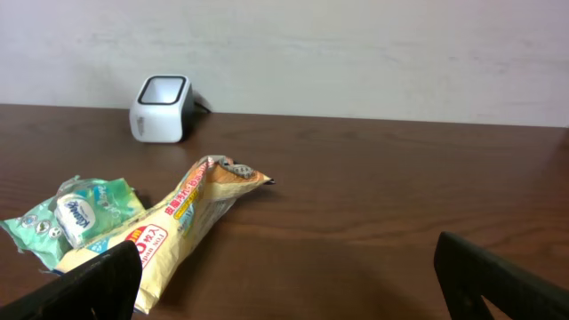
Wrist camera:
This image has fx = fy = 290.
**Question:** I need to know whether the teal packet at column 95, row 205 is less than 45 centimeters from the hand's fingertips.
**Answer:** Yes

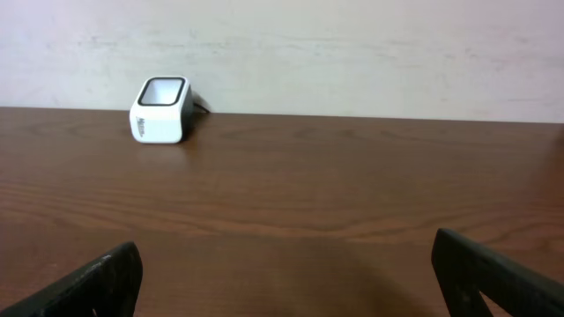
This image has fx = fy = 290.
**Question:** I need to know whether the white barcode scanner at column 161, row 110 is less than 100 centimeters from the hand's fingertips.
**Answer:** Yes

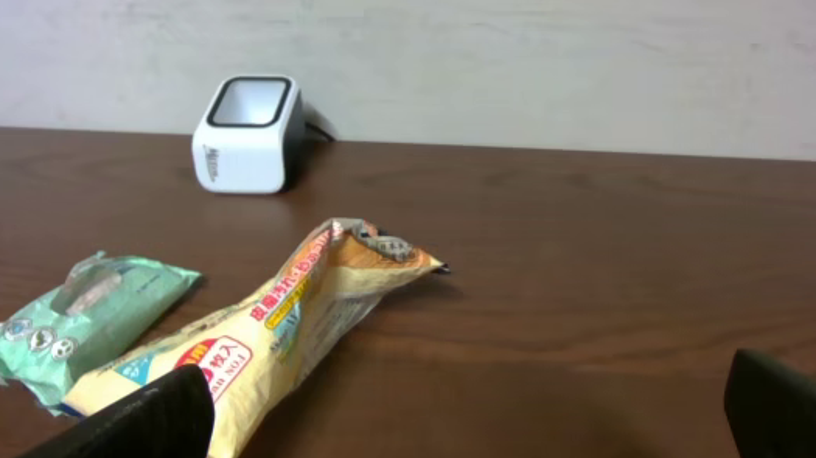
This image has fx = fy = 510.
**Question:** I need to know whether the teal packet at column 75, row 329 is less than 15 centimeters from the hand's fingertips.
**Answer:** No

